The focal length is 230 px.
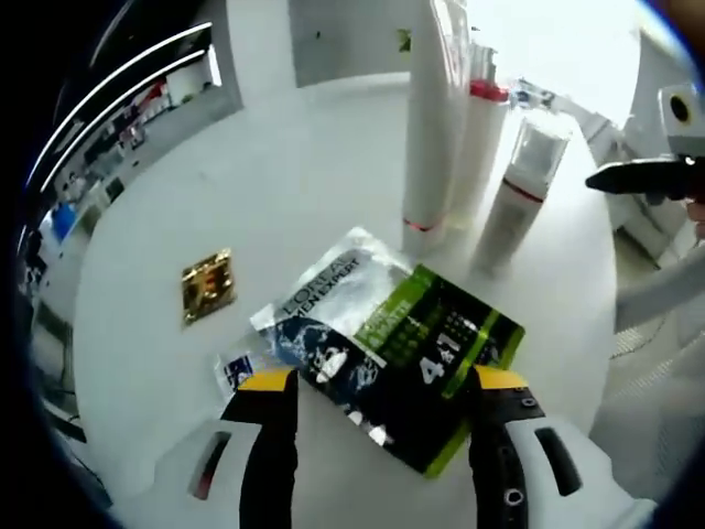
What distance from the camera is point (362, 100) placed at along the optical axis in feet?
1.644

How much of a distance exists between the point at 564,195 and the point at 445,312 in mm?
283

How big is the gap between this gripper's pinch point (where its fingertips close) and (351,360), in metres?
0.014

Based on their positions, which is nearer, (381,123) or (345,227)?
(345,227)

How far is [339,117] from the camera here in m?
0.407

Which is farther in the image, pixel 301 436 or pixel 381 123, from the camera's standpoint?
pixel 381 123

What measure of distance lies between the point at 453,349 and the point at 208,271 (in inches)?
8.45

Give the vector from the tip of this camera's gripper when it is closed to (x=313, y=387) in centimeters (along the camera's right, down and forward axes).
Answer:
(-3.4, 2.0, 0.1)

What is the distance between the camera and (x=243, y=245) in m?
0.198

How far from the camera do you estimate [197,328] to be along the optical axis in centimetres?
14.7

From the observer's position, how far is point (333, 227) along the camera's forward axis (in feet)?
0.670

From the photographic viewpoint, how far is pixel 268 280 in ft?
0.567

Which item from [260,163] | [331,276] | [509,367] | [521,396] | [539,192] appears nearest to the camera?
[521,396]

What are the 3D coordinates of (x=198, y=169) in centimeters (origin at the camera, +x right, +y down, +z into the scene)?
(-35.0, -20.2, 33.5)

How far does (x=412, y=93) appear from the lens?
8.5 centimetres

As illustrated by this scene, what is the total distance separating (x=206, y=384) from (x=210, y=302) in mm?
69

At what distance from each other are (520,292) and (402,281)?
9.6 cm

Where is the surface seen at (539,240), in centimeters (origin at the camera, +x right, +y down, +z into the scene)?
(16.4, -3.0, 19.0)

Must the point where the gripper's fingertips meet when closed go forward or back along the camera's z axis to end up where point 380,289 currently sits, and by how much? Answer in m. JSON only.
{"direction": "forward", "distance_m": 0.036}

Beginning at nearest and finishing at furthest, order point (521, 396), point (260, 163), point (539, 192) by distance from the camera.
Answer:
point (521, 396)
point (539, 192)
point (260, 163)

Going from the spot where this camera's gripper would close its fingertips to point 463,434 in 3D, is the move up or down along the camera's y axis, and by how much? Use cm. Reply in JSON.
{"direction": "down", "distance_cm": 4.4}

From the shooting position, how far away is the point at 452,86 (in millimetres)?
80

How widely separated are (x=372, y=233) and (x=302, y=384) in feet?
0.430

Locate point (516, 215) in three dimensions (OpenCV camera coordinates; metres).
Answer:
(0.082, -0.032, 0.114)

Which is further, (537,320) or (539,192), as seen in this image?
(537,320)

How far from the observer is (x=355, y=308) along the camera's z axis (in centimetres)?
15.2

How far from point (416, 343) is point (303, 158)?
0.940 feet
